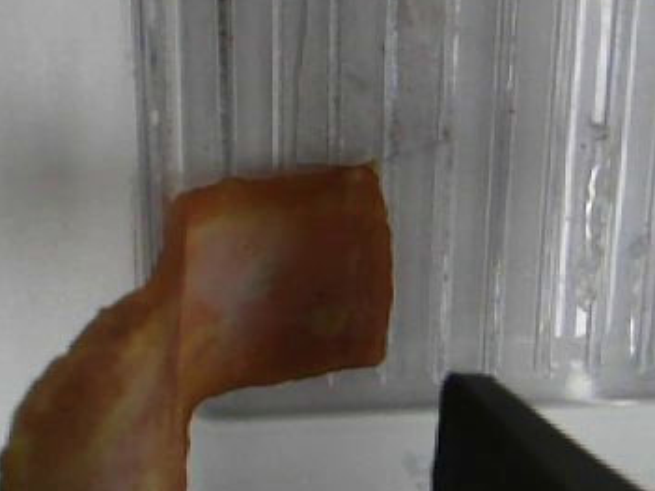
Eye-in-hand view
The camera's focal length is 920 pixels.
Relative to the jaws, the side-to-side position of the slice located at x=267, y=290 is 14 millimeters right.
